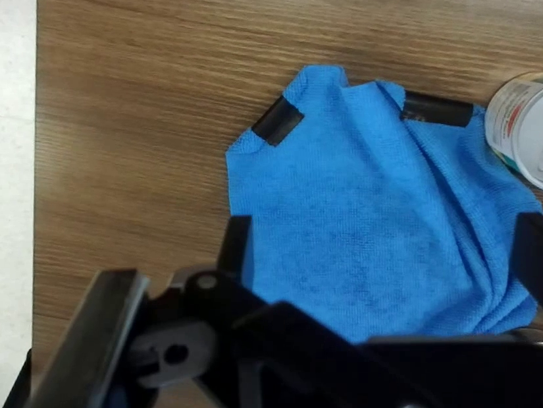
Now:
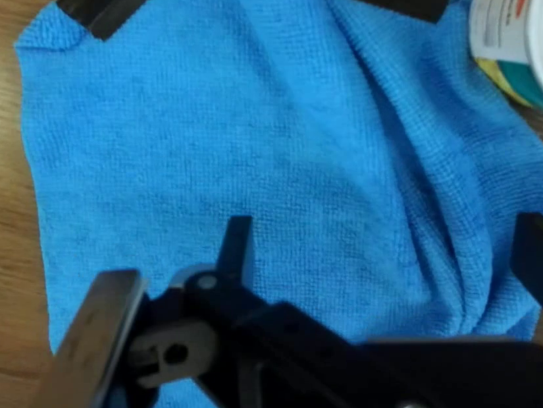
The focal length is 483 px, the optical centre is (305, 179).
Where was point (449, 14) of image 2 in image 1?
[472, 122]
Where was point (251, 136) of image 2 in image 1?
[359, 194]
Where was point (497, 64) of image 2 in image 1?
[500, 153]
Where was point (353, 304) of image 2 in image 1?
[424, 292]
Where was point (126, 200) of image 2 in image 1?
[285, 235]
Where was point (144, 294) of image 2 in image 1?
on the gripper
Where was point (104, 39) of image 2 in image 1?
[275, 145]
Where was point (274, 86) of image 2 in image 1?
[372, 165]
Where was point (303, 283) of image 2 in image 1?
[393, 280]
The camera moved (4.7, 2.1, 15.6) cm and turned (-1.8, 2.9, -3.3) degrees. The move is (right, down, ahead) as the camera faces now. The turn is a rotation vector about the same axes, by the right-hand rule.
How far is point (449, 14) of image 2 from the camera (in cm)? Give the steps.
Same point in image 1: (472, 122)
Lens distortion: small
With the camera's turn undone = (472, 122) rotated by (1.8, -2.9, 3.3) degrees = (449, 117)
Shift in y = 117 − 14 = 103 px
Pixels from centre = 117 − 179 = -62 px
Depth = (focal length × move down − pixels from centre × move ahead) ÷ shift = (483 × 2.1 − (-62) × 15.6) ÷ 103 = (1014.3 − (-967.2)) ÷ 103 = 1981.5 ÷ 103 = 19.2 cm
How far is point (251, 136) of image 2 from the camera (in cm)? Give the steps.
Same point in image 1: (359, 194)
Lens distortion: small
With the camera's turn undone = (359, 194) rotated by (1.8, -2.9, 3.3) degrees = (334, 181)
Shift in x = 334 − 251 = 83 px
Pixels from centre = 334 − 305 = 29 px
Depth = (focal length × move right − pixels from centre × move ahead) ÷ shift = (483 × 4.7 − 29 × 15.6) ÷ 83 = (2270.1 − 452.4) ÷ 83 = 1817.7 ÷ 83 = 21.9 cm
